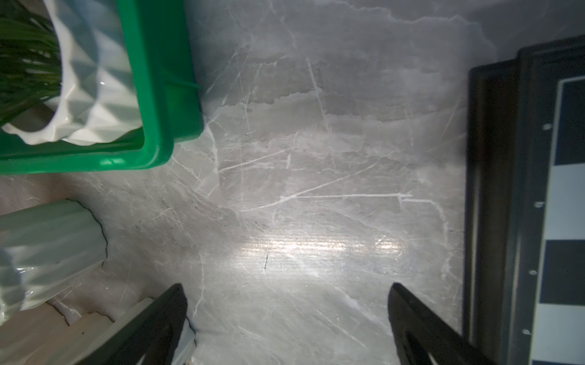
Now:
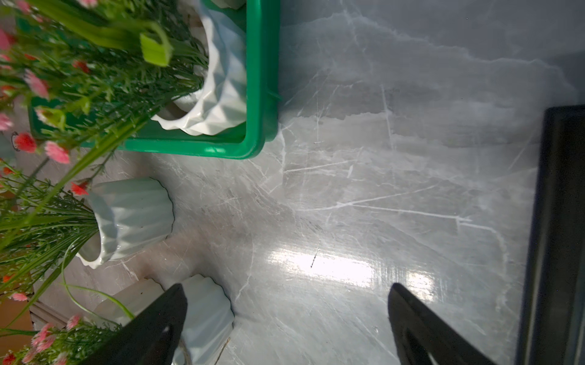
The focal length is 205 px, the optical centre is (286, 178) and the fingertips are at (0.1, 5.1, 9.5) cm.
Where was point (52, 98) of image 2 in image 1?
out of view
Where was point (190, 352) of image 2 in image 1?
out of view
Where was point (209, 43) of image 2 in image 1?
[54, 20]
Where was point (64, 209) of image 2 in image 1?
out of view
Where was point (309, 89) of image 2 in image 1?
[230, 72]
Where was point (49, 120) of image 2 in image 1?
out of view
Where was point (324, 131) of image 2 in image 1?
[254, 119]
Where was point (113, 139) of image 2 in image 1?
out of view
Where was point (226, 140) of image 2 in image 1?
[128, 147]
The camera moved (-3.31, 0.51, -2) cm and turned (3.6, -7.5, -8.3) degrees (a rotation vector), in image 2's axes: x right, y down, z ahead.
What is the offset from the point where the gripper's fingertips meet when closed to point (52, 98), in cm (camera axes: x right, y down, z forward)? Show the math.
Match in image 1: out of view, so can't triangulate
Depth ≈ 8.8 cm
Right of the camera ≈ -10.1 cm
Down from the camera ≈ -3.2 cm
From the fingertips = (right, down, depth) − fingertips = (-10.1, -3.2, 8.8) − (0.1, 5.1, 9.5) = (-10.2, -8.3, -0.7) cm
If I closed now, would that point be between the fingertips? no
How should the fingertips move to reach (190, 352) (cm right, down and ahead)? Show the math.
Match in image 1: out of view, so can't triangulate
Depth ≈ 20.7 cm
Right of the camera ≈ -9.7 cm
Down from the camera ≈ 16.4 cm
From the fingertips = (right, down, depth) − fingertips = (-9.7, 16.4, 20.7) − (0.1, 5.1, 9.5) = (-9.8, 11.3, 11.2) cm
If I closed now, would that point be between the fingertips? no
